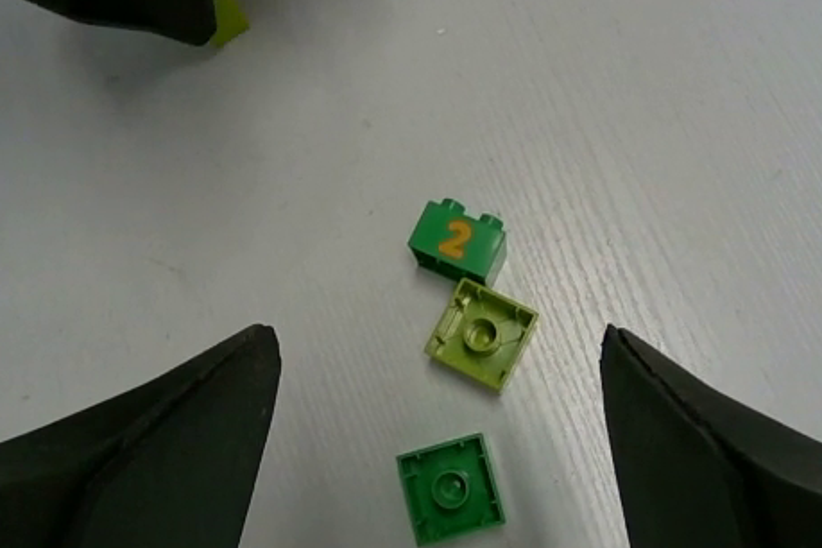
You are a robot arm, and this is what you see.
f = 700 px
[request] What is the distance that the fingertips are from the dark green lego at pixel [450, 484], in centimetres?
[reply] 11.6cm
